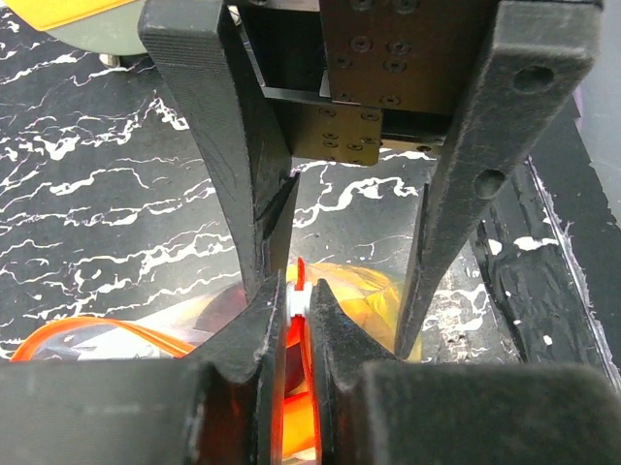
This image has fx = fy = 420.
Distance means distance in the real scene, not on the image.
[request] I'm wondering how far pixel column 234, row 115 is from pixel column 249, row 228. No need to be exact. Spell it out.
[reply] forty millimetres
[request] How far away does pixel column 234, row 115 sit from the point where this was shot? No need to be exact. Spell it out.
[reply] one hundred sixteen millimetres
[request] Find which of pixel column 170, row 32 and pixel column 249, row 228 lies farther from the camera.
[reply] pixel column 249, row 228
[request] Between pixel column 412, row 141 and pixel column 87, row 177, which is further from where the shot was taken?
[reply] pixel column 87, row 177
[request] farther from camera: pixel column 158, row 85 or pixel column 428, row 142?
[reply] pixel column 158, row 85
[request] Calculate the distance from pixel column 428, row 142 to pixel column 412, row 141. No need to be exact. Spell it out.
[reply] six millimetres
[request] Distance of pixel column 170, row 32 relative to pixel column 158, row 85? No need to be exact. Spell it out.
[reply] four hundred forty-one millimetres
